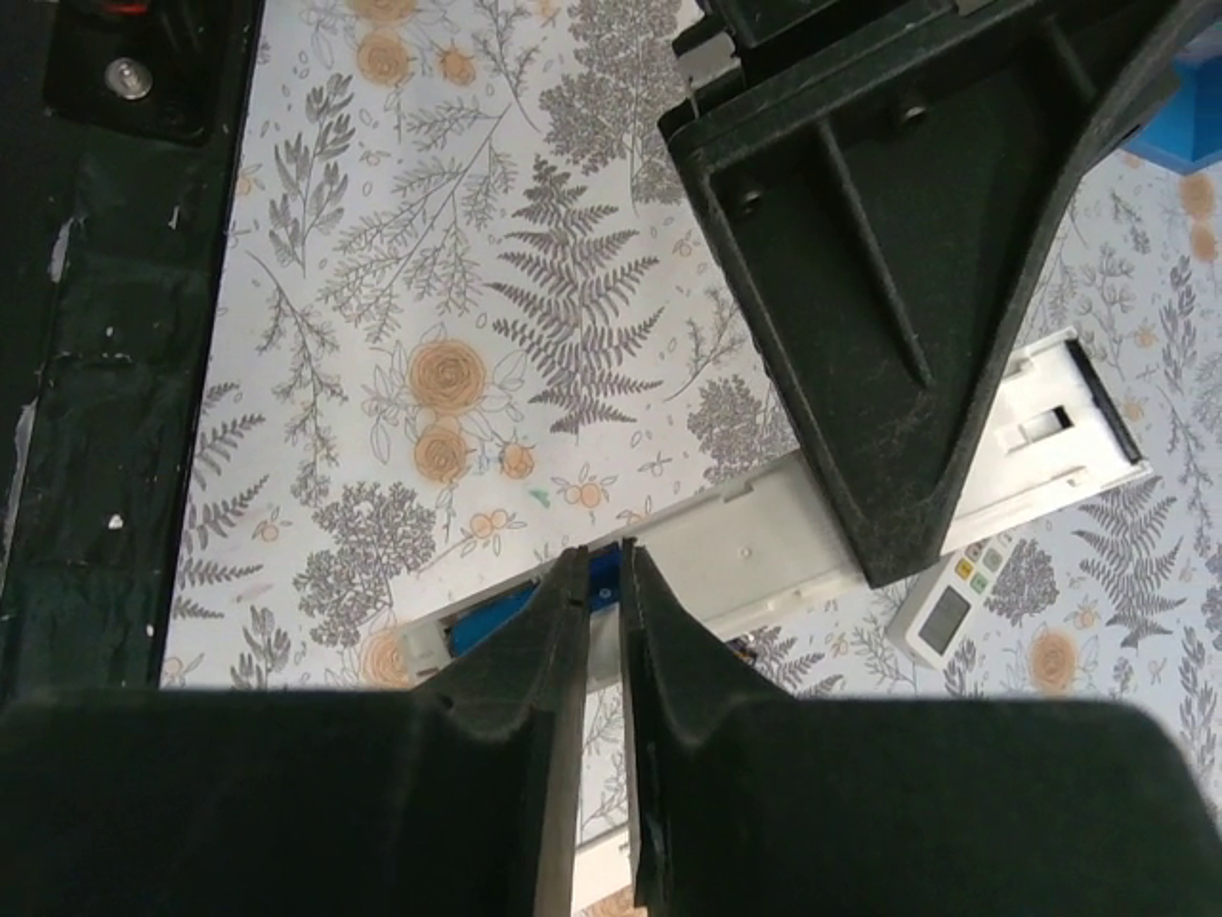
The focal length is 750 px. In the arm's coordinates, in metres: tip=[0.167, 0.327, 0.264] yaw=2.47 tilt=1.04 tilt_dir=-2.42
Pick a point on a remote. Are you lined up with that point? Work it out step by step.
Remote: pixel (764, 545)
Spot straight below the gripper: (604, 563)
Error right in the image ≈ 0.028 m
Error up in the image ≈ 0.003 m
Image right, in the arm's axes = (cos(yaw), sin(yaw)) = (cos(2.47), sin(2.47)) = (-0.783, 0.622)
Image up, in the arm's axes = (-sin(yaw), cos(yaw)) = (-0.622, -0.783)
Move = error right * image right + error up * image up = 0.028 * (-0.783, 0.622) + 0.003 * (-0.622, -0.783) = (-0.024, 0.015) m
Goal = tip + move = (0.167, 0.327) + (-0.024, 0.015) = (0.143, 0.342) m
Length of the move = sqrt((-0.024)^2 + 0.015^2) = 0.028 m
Lined up (within 0.02 m)? 0.028 >= 0.02, so no
